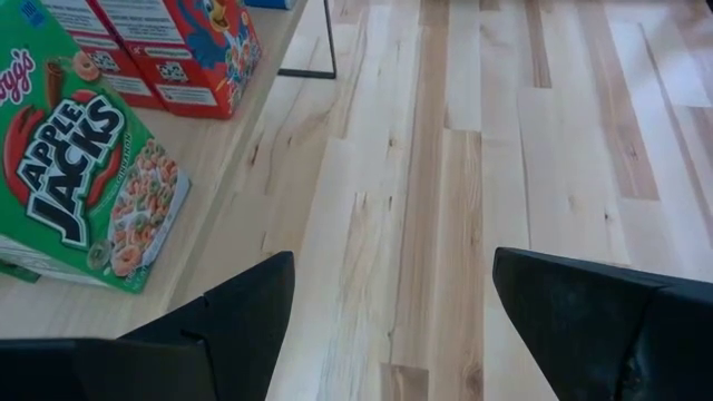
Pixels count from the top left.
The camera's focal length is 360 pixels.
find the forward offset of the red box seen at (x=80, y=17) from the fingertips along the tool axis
Approximately 0.113m.
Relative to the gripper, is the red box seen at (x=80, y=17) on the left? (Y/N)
Y.
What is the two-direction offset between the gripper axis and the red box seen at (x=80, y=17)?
Left 0.157m, up 0.084m.
